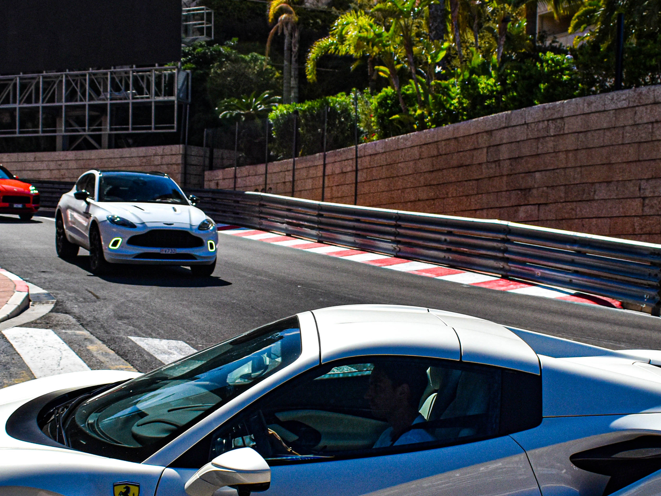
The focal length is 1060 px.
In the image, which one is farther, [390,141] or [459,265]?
[390,141]

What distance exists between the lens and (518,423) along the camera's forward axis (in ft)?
11.4

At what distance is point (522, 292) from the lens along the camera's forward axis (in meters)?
16.5

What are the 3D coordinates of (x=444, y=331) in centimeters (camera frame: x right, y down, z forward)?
(41, 30, 376)

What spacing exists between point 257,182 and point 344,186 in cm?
524

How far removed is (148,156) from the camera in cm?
4108

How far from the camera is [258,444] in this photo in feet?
11.0

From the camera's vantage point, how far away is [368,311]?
4189 mm

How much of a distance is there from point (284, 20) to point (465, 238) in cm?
2893

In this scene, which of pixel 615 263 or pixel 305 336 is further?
pixel 615 263

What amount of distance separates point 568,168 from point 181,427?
1932 centimetres

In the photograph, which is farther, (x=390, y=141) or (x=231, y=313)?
(x=390, y=141)

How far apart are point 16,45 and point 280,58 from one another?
42.6 feet

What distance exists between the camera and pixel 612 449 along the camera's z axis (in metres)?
3.47

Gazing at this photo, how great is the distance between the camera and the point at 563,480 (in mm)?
3384

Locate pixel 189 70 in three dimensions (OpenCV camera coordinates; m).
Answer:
(-5.85, -7.36, 44.54)

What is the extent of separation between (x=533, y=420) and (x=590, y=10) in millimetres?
27547

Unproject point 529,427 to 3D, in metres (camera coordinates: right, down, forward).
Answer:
(0.65, 0.59, 3.46)

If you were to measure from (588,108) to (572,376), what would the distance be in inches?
733

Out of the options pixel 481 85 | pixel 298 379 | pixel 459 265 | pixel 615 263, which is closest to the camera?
pixel 298 379

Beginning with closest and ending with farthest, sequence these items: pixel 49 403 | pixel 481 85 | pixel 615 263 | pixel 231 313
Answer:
pixel 49 403, pixel 231 313, pixel 615 263, pixel 481 85

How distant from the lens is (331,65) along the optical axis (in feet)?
169

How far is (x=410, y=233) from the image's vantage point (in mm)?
21067
